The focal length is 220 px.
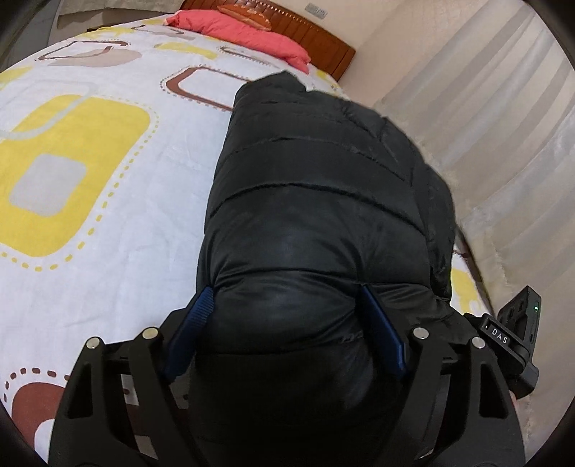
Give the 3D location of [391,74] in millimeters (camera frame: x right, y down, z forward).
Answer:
(585, -886, 900)

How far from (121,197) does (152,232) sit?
0.131 ft

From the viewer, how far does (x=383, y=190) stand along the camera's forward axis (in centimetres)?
13.5

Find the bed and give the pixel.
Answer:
(90, 230)

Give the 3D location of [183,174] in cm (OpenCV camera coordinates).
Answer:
(-9.1, -5.0, 17.3)

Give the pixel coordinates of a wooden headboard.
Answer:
[306, 32]

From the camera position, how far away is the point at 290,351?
0.082m

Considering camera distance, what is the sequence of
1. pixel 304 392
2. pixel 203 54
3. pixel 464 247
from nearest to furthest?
pixel 304 392 → pixel 203 54 → pixel 464 247

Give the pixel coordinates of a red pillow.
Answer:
(244, 34)

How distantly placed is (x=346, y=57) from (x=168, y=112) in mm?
1695

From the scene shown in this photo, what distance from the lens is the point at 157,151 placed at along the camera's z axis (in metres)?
0.169

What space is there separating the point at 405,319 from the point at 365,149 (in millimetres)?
126

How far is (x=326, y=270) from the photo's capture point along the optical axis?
10.1 centimetres

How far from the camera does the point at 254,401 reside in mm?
67

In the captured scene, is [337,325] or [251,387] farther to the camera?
[337,325]

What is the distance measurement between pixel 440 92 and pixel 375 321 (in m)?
1.008

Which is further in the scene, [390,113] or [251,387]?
[390,113]

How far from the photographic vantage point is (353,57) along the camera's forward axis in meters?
1.260

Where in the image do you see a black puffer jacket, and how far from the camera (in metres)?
(316,200), 0.115 metres

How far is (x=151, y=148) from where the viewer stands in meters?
0.166

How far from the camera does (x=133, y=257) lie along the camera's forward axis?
0.371 ft
